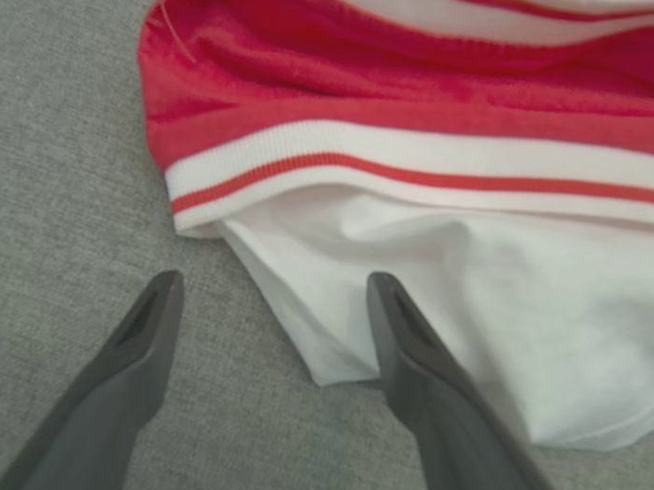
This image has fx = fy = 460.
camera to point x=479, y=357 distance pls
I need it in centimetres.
10.5

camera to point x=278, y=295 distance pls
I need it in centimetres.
11.1

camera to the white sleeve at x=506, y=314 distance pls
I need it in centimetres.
10.1

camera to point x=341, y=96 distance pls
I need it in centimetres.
12.3

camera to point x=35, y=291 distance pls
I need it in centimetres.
10.3

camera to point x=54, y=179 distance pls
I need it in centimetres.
11.1

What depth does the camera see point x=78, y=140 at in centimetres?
11.6

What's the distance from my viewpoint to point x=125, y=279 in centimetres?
11.0

